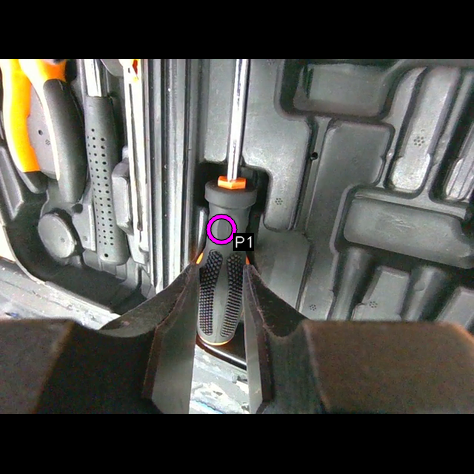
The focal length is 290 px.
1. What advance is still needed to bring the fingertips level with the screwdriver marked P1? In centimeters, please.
~0.7 centimetres
